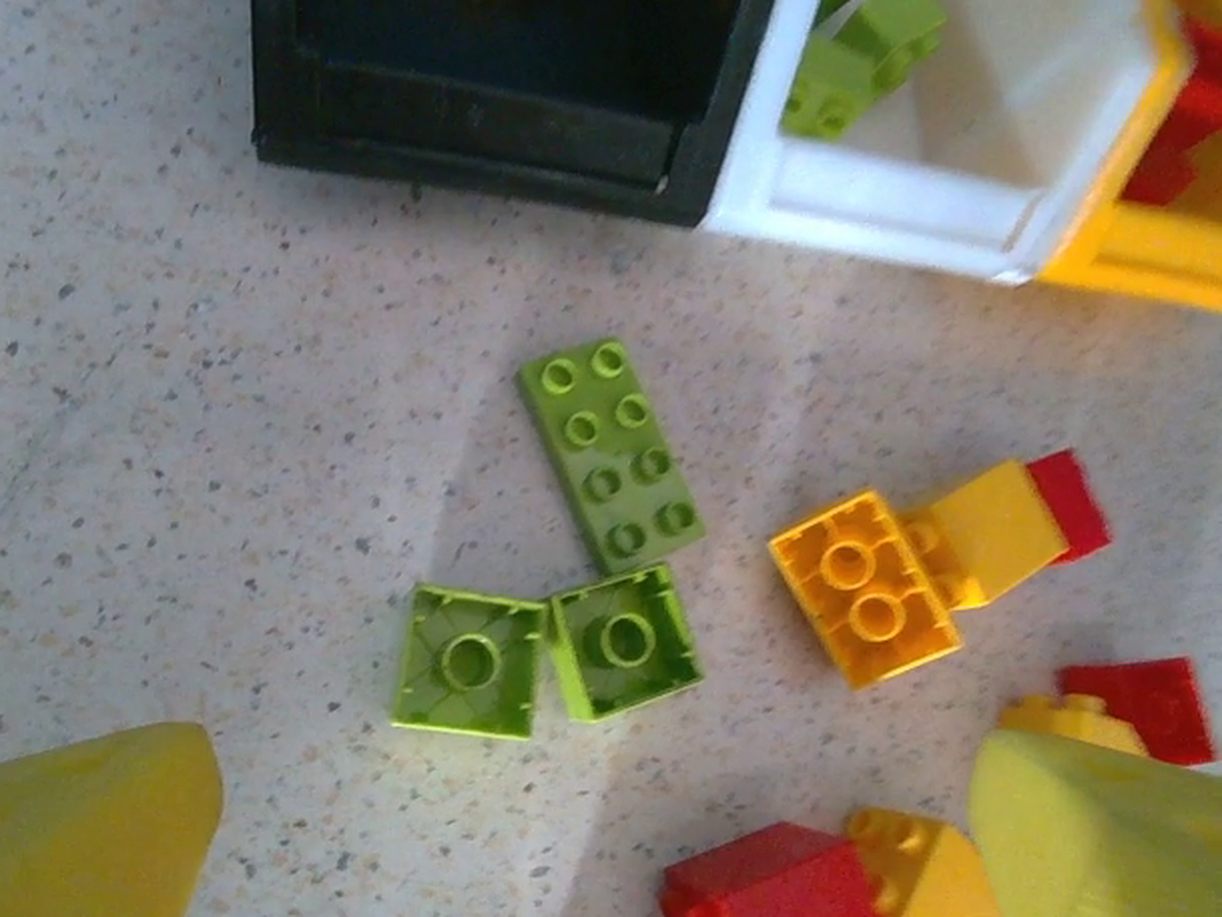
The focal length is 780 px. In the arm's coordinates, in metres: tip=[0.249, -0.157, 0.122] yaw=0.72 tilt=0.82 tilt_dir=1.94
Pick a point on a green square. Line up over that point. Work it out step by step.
Green square: pixel (470, 643)
Going straight down, the gripper lands at: (456, 740)
Offset right in the image ~ 0.002 m
Offset up in the image ~ 0.022 m
Image right, in the arm's axes = (cos(yaw), sin(yaw)) = (cos(0.72), sin(0.72)) = (0.752, 0.659)
Image up, in the arm's axes = (-sin(yaw), cos(yaw)) = (-0.659, 0.752)
Move = offset right * image right + offset up * image up = 0.002 * (0.752, 0.659) + 0.022 * (-0.659, 0.752) = (-0.013, 0.018) m
Target = tip + move = (0.249, -0.157) + (-0.013, 0.018) = (0.236, -0.139) m
Distance to move = sqrt((-0.013)**2 + 0.018**2) = 0.022 m
Lined up already (within 0.02 m)? 0.022 >= 0.02, so no
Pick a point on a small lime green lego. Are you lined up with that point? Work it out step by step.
Small lime green lego: pixel (831, 91)
Going straight down, the gripper lands at: (456, 740)
Offset right in the image ~ 0.106 m
Offset up in the image ~ 0.195 m
Image right, in the arm's axes = (cos(yaw), sin(yaw)) = (cos(0.72), sin(0.72)) = (0.752, 0.659)
Image up, in the arm's axes = (-sin(yaw), cos(yaw)) = (-0.659, 0.752)
Move = offset right * image right + offset up * image up = 0.106 * (0.752, 0.659) + 0.195 * (-0.659, 0.752) = (-0.049, 0.216) m
Target = tip + move = (0.249, -0.157) + (-0.049, 0.216) = (0.200, 0.059) m
Distance to move = sqrt((-0.049)**2 + 0.216**2) = 0.221 m
Lined up (within 0.02 m)? 0.221 >= 0.02, so no
